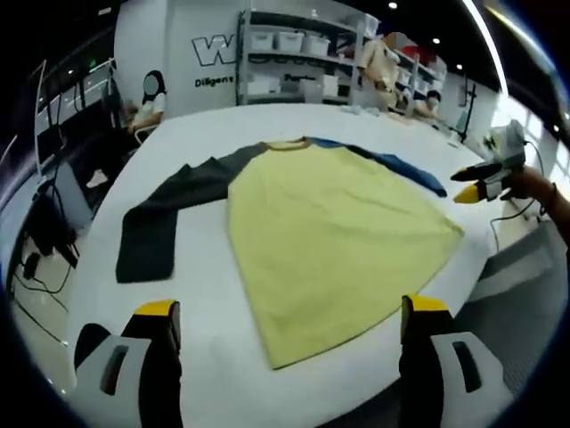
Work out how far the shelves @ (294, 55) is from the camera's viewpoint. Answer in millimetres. 1714 millimetres
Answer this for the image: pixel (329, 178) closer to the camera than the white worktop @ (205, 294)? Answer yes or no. No
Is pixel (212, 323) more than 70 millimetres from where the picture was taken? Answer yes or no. Yes
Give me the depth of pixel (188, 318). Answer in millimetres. 143 millimetres
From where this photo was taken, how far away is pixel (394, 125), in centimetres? 91 centimetres
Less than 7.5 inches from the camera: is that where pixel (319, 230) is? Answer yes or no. No
